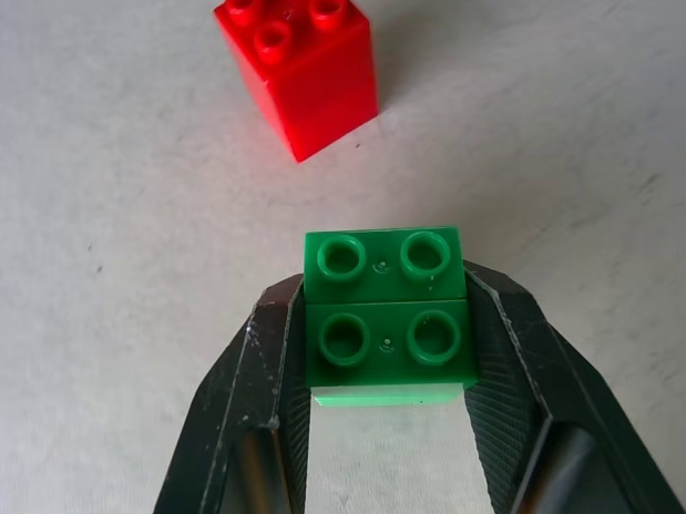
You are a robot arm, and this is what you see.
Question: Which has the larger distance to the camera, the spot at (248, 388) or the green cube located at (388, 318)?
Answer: green cube located at (388, 318)

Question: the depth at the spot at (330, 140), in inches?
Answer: 5.3

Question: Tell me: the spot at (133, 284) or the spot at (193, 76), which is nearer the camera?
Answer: spot at (133, 284)

